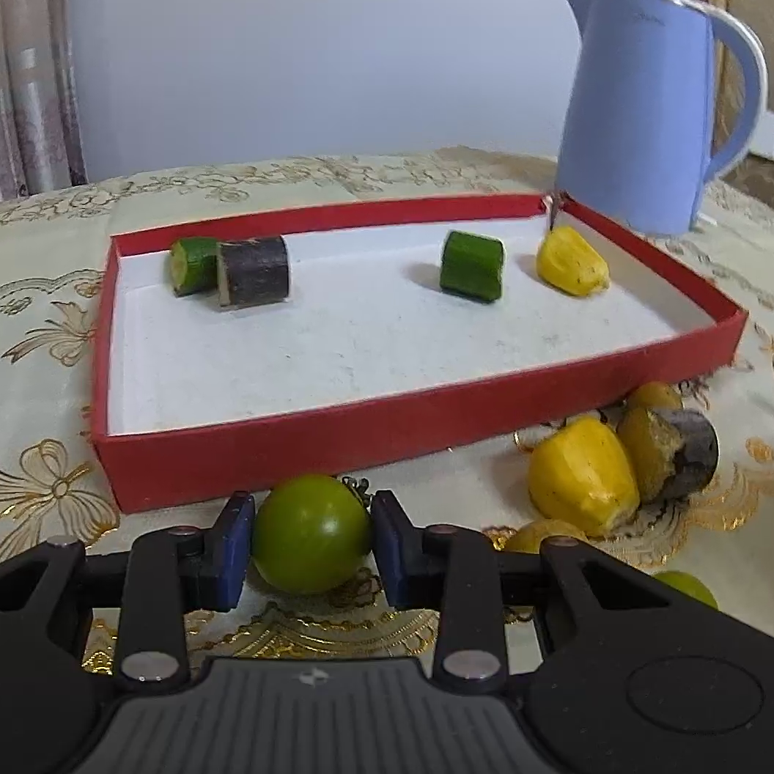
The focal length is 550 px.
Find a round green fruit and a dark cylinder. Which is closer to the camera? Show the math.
Round green fruit: at (310, 533), depth ~ 13.0 cm
Dark cylinder: at (253, 271), depth ~ 26.6 cm
Compare the depths: 13.0 < 26.6
Closer: round green fruit
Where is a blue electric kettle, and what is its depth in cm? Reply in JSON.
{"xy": [647, 113], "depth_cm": 37.5}
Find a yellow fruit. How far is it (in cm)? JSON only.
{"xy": [581, 478], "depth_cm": 16.3}
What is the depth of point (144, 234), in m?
0.303
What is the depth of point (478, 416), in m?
0.191
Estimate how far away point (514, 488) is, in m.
0.188
